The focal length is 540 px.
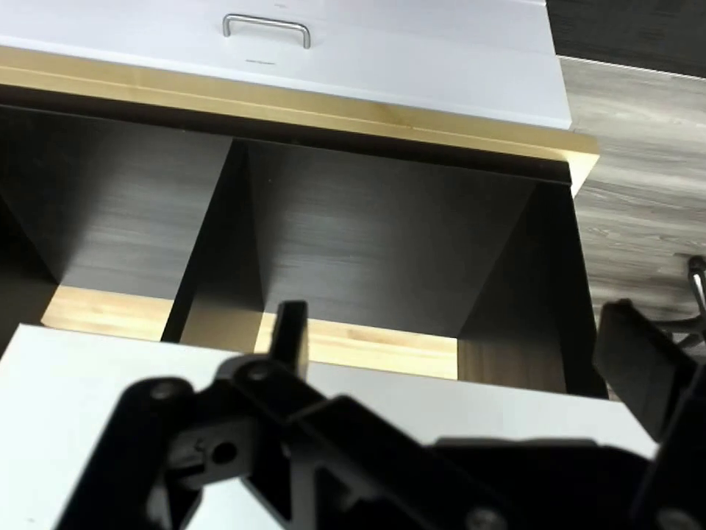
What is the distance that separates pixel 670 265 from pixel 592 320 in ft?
7.112

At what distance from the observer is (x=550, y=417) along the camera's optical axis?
0.810 ft

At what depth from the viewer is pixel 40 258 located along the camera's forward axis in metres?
0.877

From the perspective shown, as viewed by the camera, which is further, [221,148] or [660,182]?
[660,182]

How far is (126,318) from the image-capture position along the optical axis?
0.935 metres

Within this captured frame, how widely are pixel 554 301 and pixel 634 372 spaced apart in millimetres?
446

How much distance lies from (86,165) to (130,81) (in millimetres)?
132

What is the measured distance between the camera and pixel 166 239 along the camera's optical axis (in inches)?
32.21

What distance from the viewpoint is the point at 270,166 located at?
682 mm

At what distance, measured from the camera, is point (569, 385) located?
20.00 inches

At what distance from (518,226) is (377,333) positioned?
340 millimetres

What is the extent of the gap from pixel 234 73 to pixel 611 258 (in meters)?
2.137

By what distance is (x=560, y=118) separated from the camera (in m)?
0.716

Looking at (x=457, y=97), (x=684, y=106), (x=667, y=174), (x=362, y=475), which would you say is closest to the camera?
(x=362, y=475)

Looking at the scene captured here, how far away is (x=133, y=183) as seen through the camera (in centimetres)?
73.2

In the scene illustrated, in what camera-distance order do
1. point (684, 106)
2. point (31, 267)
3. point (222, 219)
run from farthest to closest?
point (684, 106) → point (31, 267) → point (222, 219)

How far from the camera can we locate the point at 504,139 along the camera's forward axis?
0.675m

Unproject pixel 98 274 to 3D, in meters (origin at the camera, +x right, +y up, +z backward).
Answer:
(-0.429, -0.017, -0.909)

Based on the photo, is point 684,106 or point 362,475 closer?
point 362,475

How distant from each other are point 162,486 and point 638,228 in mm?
2469

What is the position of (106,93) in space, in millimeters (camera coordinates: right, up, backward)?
(-303, 210, -665)

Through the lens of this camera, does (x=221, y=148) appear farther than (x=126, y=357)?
Yes

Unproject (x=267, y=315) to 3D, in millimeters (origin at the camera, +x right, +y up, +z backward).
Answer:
(-145, -85, -913)
